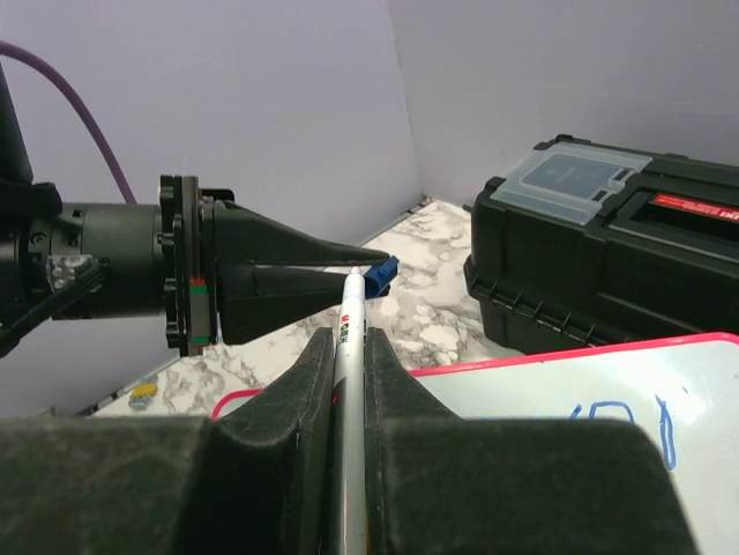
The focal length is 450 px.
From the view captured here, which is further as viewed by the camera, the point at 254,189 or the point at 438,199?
the point at 438,199

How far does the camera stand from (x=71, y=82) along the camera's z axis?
20.63 inches

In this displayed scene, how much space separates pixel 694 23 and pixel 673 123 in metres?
0.098

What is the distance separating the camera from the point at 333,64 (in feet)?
2.341

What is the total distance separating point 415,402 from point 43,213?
0.190 meters

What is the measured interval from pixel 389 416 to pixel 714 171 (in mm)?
486

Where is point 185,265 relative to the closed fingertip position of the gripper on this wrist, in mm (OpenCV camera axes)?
(-73, -26, 41)

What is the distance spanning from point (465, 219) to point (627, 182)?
38.7 cm

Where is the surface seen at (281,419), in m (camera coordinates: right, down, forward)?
(-0.015, 0.023, 0.076)

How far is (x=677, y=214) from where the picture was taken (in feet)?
1.300

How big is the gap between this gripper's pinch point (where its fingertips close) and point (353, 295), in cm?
2.4

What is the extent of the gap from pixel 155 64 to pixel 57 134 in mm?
146

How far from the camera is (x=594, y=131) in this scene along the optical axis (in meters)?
0.573

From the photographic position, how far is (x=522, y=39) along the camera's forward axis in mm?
586

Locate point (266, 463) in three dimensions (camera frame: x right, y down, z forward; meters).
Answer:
(-0.010, 0.017, 0.042)

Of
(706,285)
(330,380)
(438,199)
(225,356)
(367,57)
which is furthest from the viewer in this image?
(438,199)

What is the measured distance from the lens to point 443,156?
828 mm

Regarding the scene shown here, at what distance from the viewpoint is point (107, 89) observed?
548 mm

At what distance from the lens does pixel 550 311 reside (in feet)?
1.489

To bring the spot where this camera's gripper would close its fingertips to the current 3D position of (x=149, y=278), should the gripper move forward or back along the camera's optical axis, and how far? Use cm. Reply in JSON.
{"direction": "forward", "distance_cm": 5.4}

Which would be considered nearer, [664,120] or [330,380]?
[330,380]

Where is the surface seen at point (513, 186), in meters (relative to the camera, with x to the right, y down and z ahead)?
(0.147, -0.097, 0.473)

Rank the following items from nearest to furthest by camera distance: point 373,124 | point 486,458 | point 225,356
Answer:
point 486,458, point 225,356, point 373,124

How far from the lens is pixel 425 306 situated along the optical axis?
667 mm

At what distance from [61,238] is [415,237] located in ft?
2.141

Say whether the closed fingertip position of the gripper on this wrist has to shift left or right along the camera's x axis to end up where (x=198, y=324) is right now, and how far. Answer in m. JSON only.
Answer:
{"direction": "left", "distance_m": 0.069}
